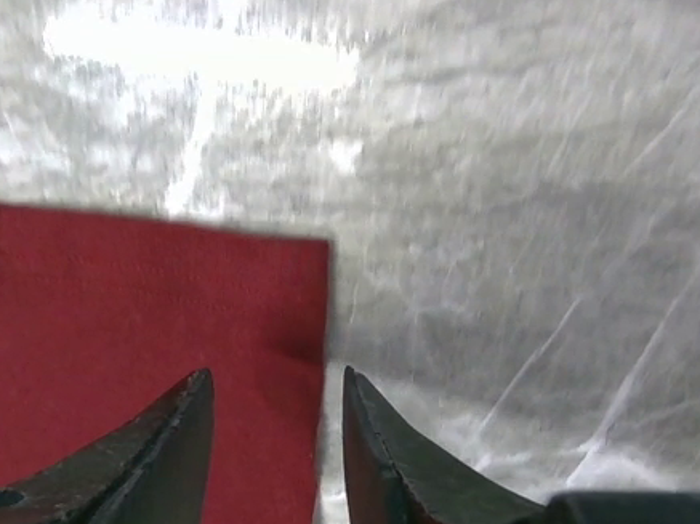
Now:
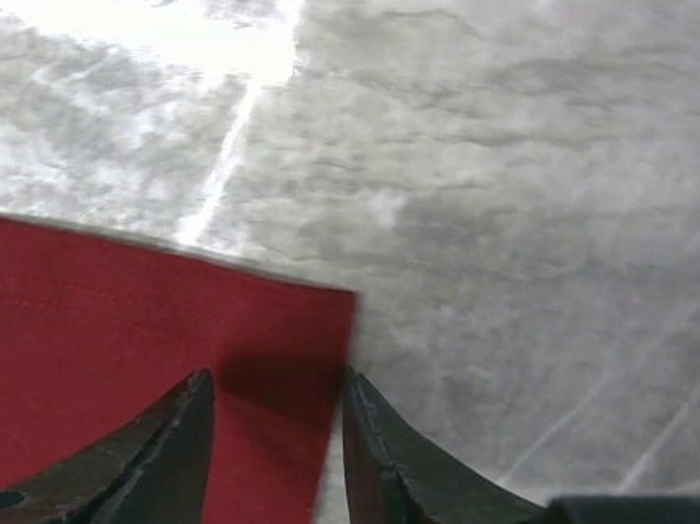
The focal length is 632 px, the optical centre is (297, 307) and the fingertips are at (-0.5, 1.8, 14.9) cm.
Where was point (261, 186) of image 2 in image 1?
[233, 148]
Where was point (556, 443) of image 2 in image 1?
[537, 372]
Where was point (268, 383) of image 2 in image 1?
[261, 335]
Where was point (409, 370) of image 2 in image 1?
[387, 311]
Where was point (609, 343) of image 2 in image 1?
[575, 265]
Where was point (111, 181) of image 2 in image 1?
[106, 160]
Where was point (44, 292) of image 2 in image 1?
[60, 268]
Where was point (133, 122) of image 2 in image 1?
[119, 105]
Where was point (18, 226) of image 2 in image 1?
[34, 211]
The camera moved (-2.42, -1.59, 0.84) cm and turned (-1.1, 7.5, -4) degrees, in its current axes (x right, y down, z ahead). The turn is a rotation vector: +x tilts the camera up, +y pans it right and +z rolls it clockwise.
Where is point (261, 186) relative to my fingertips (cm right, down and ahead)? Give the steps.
In image 1: (233, 148)
Lens distortion: small
Without the rotation = (233, 148) rotated by (1.1, -7.5, 4) degrees = (159, 124)
Shift in x = 159 - 261 = -102 px
Pixels from centre = 159 - 297 = -138 px
Depth = (focal length * move right - pixels from centre * move ahead) / shift = (632 * (-2.42) - (-138) * 0.84) / (-102) = (-1529.44 - (-115.92)) / (-102) = -1413.52 / (-102) = 13.9 cm
Right of the camera = (x - centre x) * depth / focal length = (261 - 297) * 13.9 / 632 = -0.8 cm
Down from the camera = (y - centre y) * depth / focal length = (186 - 307) * 13.9 / 632 = -2.7 cm
Offset = (right, down, depth) - fingertips = (-0.8, -2.7, 13.9) - (-0.5, 1.8, 14.9) = (-0.3, -4.5, -1.0) cm
Is that point where the fingertips would close? no
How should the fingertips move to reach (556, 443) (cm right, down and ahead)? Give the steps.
In image 1: (537, 372)
Lens distortion: small
Without the rotation = (537, 372) rotated by (1.1, -7.5, 4) degrees = (442, 371)
Shift in x = 442 - 556 = -114 px
Pixels from centre = 442 - 297 = 145 px
Depth = (focal length * move right - pixels from centre * move ahead) / shift = (632 * (-2.42) - 145 * 0.84) / (-114) = (-1529.44 - 121.8) / (-114) = -1651.24 / (-114) = 14.5 cm
Right of the camera = (x - centre x) * depth / focal length = (556 - 297) * 14.5 / 632 = 5.9 cm
Down from the camera = (y - centre y) * depth / focal length = (443 - 307) * 14.5 / 632 = 3.1 cm
Offset = (right, down, depth) - fingertips = (5.9, 3.1, 14.5) - (-0.5, 1.8, 14.9) = (6.4, 1.3, -0.4) cm
Is that point where the fingertips would close? no
